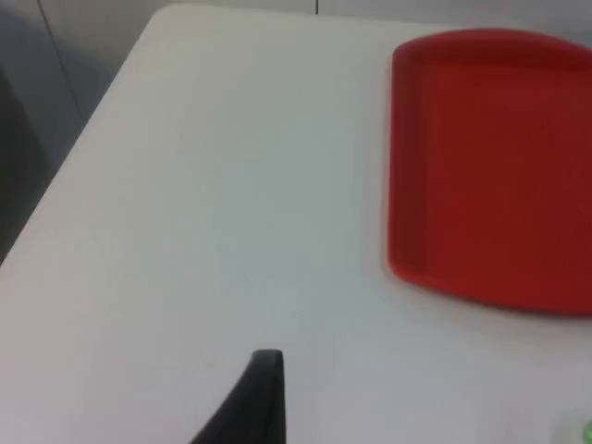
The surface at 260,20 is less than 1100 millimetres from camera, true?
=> yep
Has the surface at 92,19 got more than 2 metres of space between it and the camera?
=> nope
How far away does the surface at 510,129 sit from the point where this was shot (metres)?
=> The surface at 510,129 sits about 0.598 metres away.
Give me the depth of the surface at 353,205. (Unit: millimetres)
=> Close to 530 millimetres.
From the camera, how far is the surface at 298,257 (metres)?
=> Looks like 0.491 metres.
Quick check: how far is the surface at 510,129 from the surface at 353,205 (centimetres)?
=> Looks like 20.0 centimetres.
